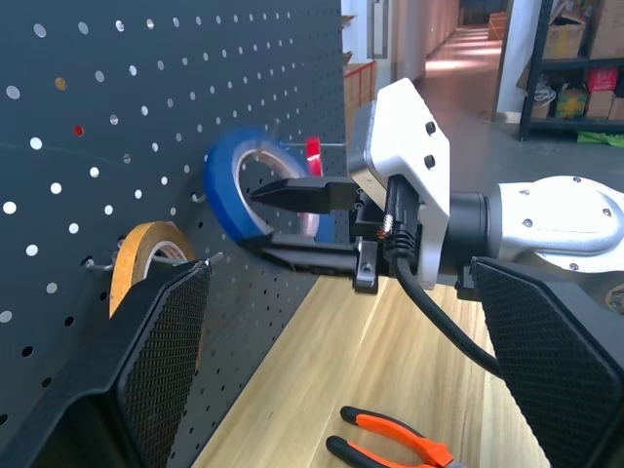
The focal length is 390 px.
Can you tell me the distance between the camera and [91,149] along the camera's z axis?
207mm

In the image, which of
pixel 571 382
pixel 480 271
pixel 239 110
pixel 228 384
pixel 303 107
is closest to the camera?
pixel 571 382

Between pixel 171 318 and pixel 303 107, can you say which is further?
pixel 303 107

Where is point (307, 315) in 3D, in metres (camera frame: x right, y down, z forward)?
(-0.005, 0.101, 0.494)

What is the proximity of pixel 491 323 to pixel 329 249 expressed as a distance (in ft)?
0.399

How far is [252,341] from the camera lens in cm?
40.8

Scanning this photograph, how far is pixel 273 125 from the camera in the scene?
382mm

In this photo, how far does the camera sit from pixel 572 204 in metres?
0.184

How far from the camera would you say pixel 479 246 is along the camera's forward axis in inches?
7.69

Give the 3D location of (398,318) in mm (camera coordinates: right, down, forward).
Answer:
(107, 102, 479)

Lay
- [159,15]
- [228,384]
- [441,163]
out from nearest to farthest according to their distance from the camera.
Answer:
[441,163]
[159,15]
[228,384]

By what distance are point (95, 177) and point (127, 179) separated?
0.070 ft

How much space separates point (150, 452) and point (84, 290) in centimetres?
18.1

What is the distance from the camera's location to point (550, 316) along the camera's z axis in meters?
0.072

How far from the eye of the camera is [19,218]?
0.179 m

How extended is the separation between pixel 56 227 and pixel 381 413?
12.07 inches

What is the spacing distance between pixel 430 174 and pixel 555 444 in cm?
11.5

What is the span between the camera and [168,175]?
26.1 cm

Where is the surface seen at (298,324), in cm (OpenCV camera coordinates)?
(-1.6, 11.0, 48.1)

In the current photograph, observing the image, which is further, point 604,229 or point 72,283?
point 72,283

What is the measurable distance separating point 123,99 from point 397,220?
174 mm

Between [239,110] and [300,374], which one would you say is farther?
[300,374]

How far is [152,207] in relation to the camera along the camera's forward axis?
252 mm
